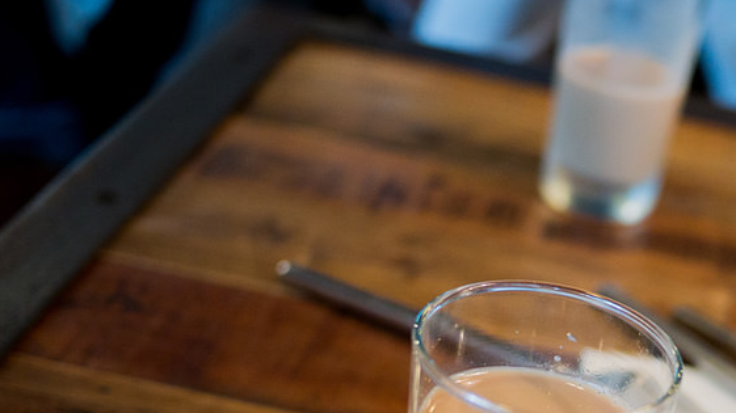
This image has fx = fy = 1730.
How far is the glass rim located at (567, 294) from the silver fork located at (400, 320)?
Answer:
It comes to 158 mm.
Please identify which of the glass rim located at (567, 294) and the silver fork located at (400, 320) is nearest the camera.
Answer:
Going with the glass rim.
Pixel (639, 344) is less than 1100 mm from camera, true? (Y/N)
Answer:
Y
